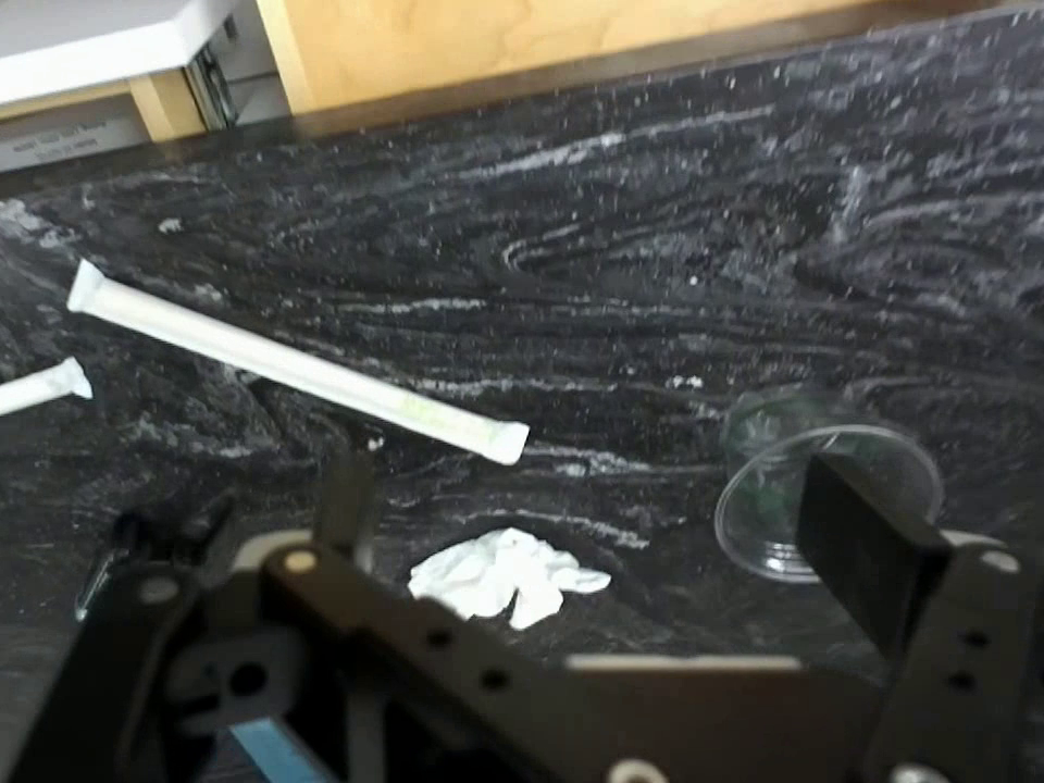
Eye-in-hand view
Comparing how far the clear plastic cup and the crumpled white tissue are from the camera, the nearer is the clear plastic cup.
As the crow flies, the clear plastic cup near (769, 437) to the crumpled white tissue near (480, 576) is 192mm.
